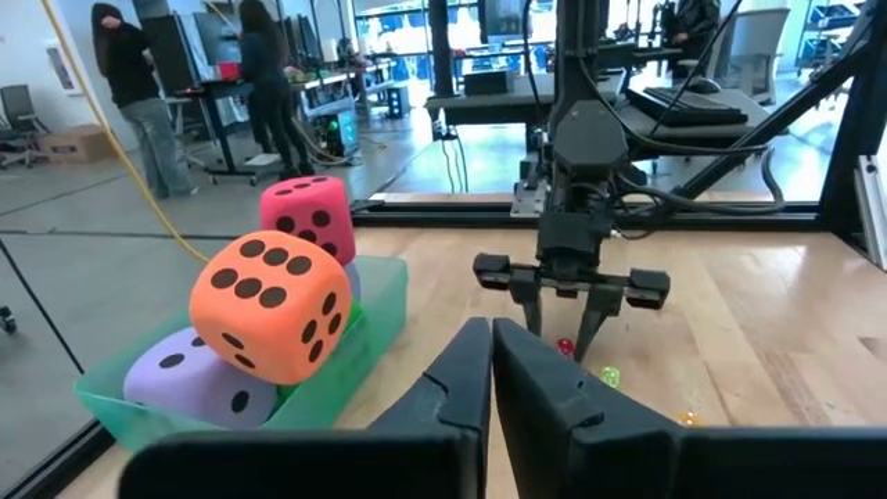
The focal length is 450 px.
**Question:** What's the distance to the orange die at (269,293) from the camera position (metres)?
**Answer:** About 0.281 m

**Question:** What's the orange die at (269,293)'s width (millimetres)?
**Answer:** About 101 mm

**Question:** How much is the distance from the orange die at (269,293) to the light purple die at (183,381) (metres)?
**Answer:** About 0.111 m

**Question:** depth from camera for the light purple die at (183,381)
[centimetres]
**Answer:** About 32.1 cm

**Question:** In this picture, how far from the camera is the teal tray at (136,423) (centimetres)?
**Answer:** About 33.2 cm

